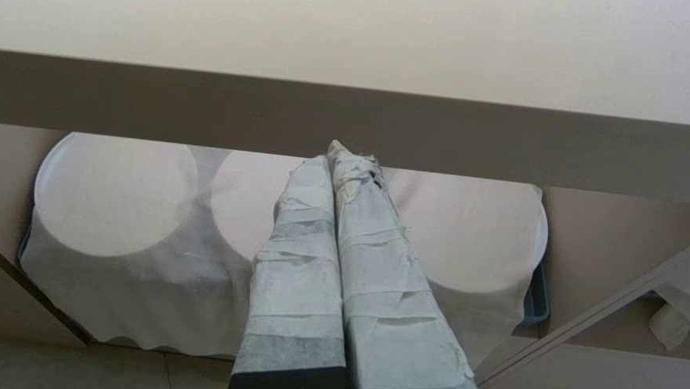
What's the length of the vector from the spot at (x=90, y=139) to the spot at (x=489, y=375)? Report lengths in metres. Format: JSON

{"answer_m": 0.820}

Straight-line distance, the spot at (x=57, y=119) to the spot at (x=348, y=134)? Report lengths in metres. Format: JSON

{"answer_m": 0.238}

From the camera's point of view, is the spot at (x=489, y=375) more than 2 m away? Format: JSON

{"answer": false}

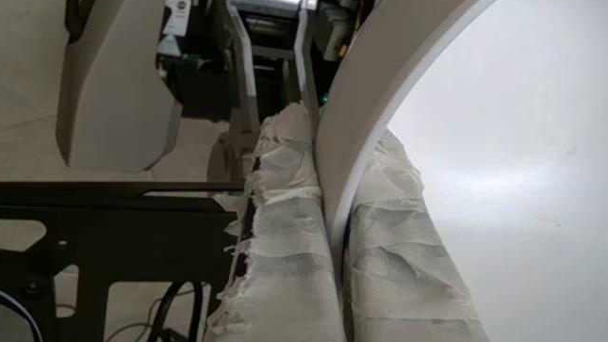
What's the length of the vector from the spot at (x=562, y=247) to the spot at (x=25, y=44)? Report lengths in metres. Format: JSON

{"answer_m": 1.140}

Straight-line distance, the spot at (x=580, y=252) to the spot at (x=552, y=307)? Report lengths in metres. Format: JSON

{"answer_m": 0.017}

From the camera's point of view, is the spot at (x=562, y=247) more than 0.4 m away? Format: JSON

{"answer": false}

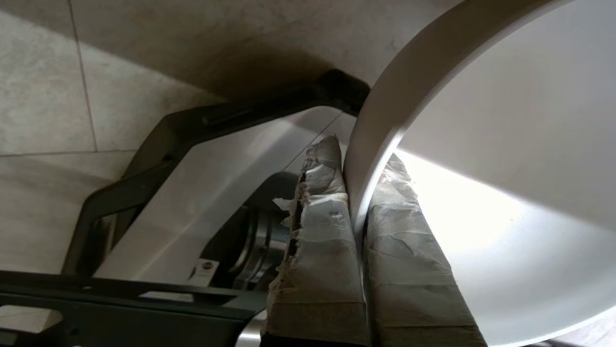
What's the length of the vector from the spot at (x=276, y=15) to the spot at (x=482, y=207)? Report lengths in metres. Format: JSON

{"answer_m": 0.552}

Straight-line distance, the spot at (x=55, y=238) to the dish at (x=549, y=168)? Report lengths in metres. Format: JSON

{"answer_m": 0.784}

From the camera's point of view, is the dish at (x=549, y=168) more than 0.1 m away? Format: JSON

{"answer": true}

